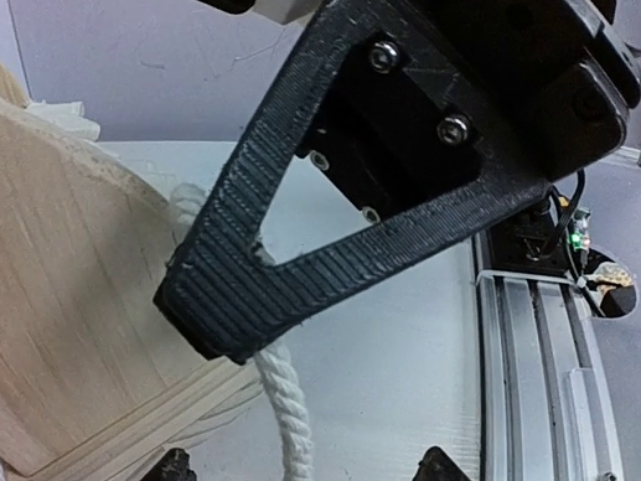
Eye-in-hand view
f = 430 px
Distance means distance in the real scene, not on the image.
Question: The spot at (35, 424) from the spot at (538, 164), distance?
Answer: approx. 14.6 centimeters

Question: What's the depth to the spot at (217, 228)?
Answer: approx. 6.7 centimeters

Question: Camera distance of the spot at (130, 332)?
Answer: approx. 10.7 centimeters

